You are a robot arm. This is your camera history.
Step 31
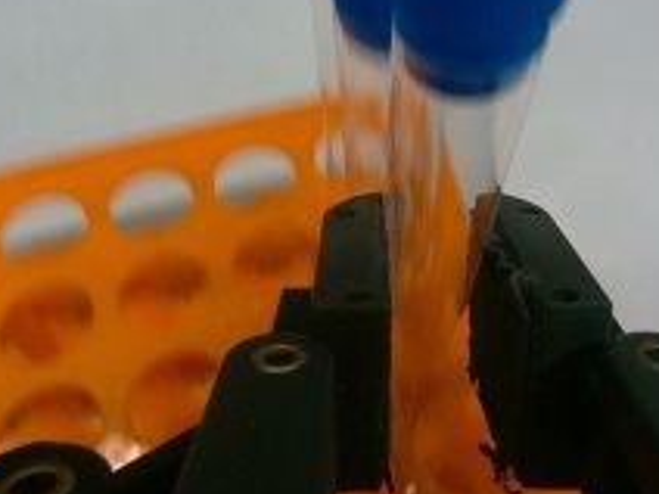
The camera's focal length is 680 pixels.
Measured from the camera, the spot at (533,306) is 7.5cm away.
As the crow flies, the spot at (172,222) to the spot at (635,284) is 12.2cm.
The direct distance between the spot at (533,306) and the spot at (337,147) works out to 8.4cm.
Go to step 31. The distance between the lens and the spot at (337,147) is 15.1cm.
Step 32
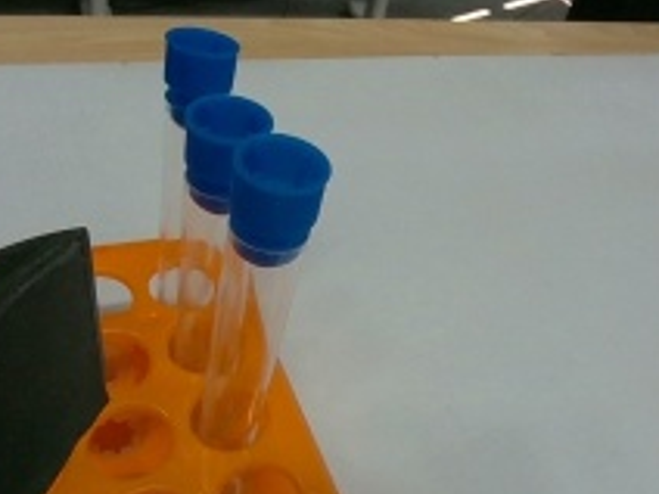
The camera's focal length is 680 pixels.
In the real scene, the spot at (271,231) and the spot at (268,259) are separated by 0.7cm, point to point.
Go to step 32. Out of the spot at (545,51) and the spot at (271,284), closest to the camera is the spot at (271,284).
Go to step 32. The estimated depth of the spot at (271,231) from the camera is 11.6cm.
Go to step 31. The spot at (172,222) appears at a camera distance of 14.2cm.
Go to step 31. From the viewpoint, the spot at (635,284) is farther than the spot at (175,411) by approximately 5.6cm.
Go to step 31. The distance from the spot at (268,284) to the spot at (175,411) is 2.9cm.
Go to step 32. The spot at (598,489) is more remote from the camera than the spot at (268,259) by 9.9cm.
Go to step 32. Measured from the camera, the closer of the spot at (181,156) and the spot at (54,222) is the spot at (181,156).
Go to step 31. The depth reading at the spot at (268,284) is 13.4cm.
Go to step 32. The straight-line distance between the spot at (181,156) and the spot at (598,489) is 17.1cm.
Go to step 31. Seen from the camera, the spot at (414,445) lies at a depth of 9.5cm.
